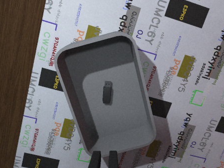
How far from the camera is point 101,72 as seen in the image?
405 mm

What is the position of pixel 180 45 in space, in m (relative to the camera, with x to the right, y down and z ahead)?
(0.133, -0.075, 0.399)

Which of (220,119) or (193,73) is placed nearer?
(193,73)

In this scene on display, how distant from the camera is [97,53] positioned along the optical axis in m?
0.395

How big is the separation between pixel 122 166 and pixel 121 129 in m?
0.096

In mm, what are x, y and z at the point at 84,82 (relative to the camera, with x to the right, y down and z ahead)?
(-55, -3, 410)

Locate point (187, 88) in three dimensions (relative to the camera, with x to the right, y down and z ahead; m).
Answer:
(0.157, 0.009, 0.425)

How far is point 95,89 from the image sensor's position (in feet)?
1.360

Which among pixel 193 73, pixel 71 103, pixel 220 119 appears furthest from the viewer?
pixel 220 119

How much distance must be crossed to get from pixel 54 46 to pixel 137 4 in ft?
0.565

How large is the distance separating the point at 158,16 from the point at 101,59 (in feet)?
0.433

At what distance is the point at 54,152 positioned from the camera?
45.5 cm

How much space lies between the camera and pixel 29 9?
1.096 meters

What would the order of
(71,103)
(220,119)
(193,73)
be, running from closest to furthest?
(71,103), (193,73), (220,119)

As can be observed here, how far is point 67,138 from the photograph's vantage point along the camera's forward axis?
0.447 meters

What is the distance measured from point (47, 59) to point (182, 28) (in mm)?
266

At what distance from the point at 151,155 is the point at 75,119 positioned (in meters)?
0.210

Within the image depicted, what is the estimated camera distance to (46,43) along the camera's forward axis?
38.9cm

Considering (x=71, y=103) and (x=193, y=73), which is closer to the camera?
(x=71, y=103)

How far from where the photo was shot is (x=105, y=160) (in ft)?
1.529

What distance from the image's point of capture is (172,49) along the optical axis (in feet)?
1.315

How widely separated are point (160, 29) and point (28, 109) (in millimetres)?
307
